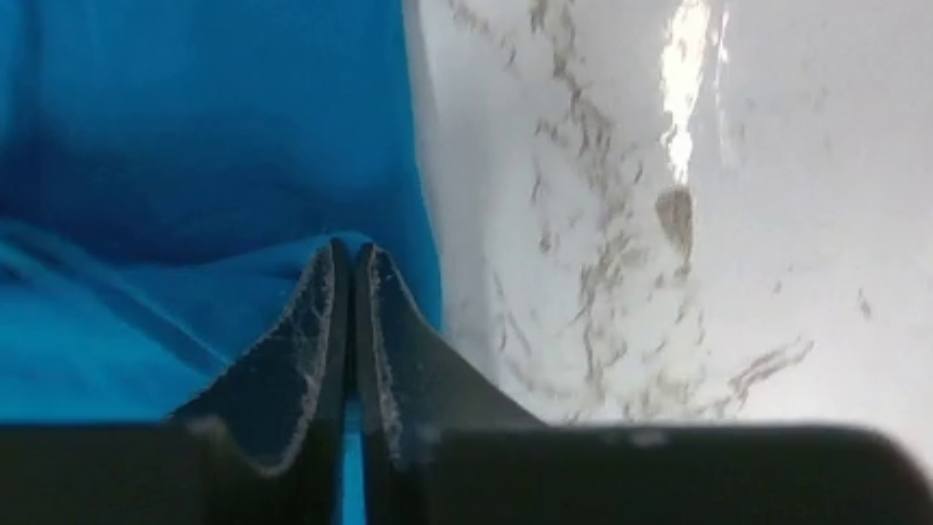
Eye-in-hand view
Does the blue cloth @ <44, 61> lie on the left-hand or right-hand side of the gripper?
The answer is left.
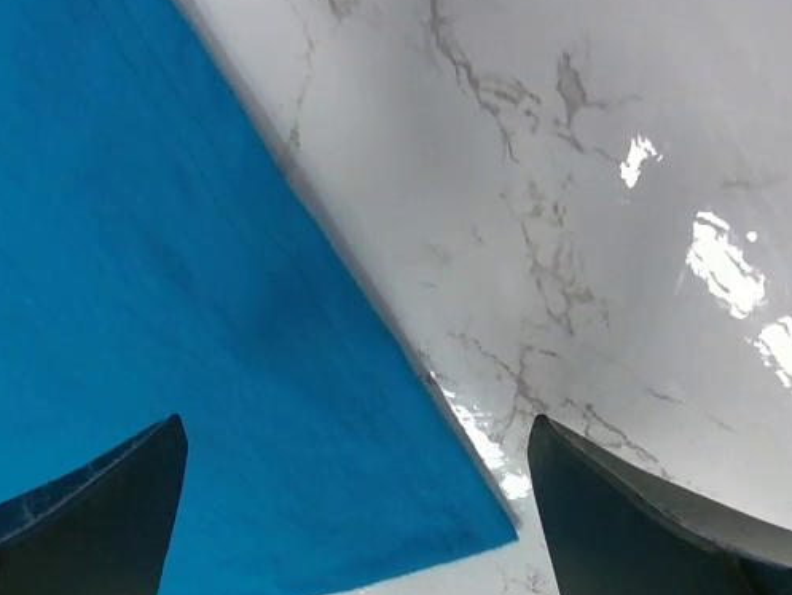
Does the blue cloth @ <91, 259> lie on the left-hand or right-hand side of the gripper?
The answer is left.
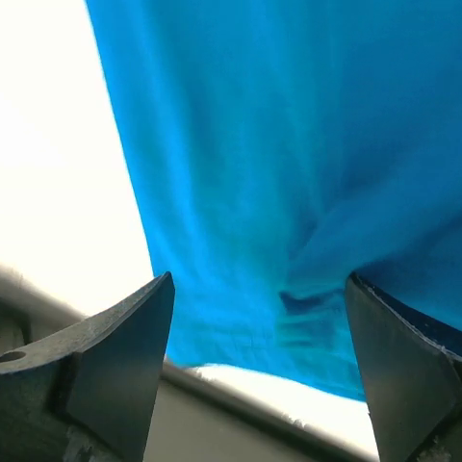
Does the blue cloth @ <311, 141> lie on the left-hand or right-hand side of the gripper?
The answer is right.
